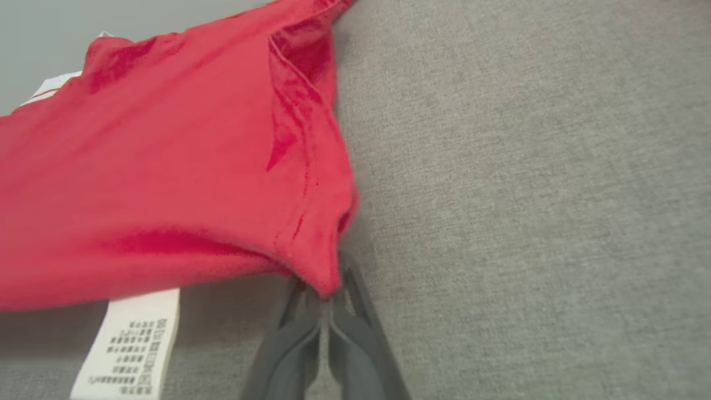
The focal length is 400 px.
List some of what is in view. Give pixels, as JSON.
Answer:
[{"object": "rectangular white care label", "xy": [128, 344]}]

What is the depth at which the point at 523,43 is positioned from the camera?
0.202 meters

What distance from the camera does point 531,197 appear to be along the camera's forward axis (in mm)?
147

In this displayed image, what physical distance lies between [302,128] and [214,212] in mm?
57

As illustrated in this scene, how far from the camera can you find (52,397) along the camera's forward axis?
0.156 metres

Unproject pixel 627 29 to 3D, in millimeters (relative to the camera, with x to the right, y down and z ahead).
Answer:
(119, -75, 189)

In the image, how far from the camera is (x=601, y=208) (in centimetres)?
13.8

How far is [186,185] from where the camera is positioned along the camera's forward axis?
188 millimetres

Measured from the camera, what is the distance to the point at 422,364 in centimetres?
12.4

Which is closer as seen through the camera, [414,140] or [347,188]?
[347,188]

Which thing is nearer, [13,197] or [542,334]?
[542,334]

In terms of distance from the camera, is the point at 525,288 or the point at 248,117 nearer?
the point at 525,288

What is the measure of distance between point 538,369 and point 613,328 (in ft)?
0.079

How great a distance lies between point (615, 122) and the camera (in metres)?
0.158

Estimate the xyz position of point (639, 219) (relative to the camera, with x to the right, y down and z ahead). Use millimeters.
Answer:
(89, 6, 133)

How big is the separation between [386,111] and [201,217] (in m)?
0.100

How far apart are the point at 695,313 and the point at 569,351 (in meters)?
0.035

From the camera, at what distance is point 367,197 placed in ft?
0.549
